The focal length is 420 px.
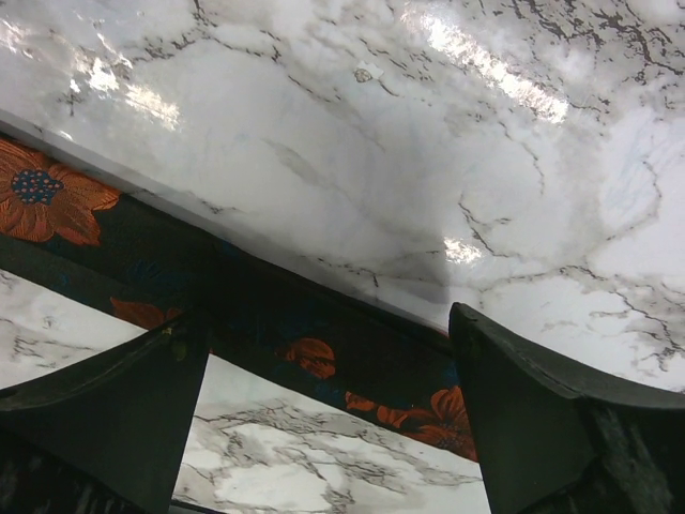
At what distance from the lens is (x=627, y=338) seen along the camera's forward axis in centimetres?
17.2

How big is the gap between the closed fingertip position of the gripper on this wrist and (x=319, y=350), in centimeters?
1.5

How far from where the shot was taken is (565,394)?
0.237 feet

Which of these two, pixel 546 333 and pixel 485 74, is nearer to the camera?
pixel 485 74

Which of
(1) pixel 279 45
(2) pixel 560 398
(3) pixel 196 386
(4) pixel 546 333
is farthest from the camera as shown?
(4) pixel 546 333

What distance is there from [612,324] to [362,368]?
0.338ft

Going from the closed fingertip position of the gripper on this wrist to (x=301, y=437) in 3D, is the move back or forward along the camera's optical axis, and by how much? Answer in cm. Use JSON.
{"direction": "forward", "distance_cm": 4.2}

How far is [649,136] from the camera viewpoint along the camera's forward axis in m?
0.13

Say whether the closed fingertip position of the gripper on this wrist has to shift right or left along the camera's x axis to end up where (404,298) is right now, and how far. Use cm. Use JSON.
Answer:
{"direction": "right", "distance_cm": 2.8}

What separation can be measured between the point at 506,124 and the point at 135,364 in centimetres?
12.0

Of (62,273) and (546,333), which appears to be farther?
(546,333)

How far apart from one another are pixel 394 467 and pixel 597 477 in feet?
0.52

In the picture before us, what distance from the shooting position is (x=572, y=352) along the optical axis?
0.570 ft

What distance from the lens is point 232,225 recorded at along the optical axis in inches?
5.40

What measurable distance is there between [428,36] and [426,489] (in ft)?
0.68

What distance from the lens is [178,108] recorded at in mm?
119

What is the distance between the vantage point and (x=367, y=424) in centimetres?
18.8

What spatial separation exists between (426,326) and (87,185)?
12.5cm

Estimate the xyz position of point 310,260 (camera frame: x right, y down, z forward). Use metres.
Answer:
(-0.012, 0.001, 0.145)

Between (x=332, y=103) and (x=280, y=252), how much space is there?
51 millimetres

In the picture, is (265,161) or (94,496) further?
(265,161)

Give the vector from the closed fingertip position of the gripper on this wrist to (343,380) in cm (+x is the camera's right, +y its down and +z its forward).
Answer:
(0.5, 2.7, 1.1)

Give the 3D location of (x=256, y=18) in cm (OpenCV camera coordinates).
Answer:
(-2.3, -6.3, 10.9)

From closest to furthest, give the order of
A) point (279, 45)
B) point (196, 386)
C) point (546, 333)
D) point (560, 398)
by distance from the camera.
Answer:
point (560, 398), point (279, 45), point (196, 386), point (546, 333)

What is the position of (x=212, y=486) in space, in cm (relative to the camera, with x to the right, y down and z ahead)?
(-6.6, 11.2, 20.5)

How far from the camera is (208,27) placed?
109 millimetres

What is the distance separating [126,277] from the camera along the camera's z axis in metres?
0.14
